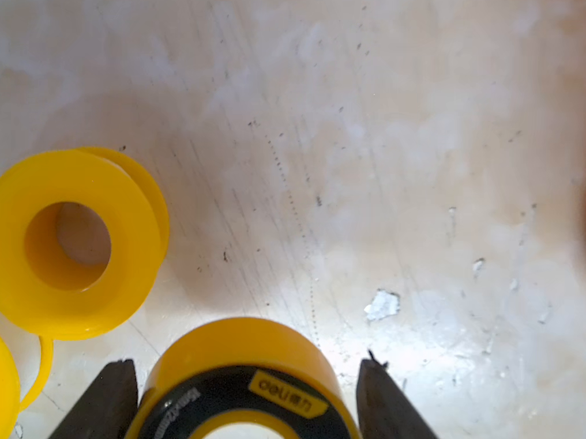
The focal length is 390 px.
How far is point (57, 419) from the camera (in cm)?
14.9
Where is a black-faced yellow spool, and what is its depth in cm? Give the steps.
Position in the image: (241, 371)
Opposite edges: (133, 422), (355, 422)
Size in the image = 355 − 133 = 222 px
True size ≈ 4.5 cm
Distance from the camera = focal length × true size ÷ size in the image = 390 × 4.5 ÷ 222 = 7.9 cm
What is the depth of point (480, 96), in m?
0.143
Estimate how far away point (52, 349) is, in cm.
14.5
